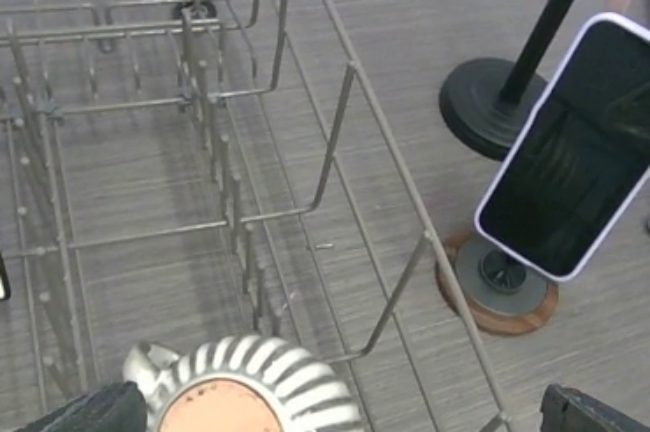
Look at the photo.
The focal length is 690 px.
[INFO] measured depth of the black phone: 0.400 metres.
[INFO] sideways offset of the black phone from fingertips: 0.130 metres right.
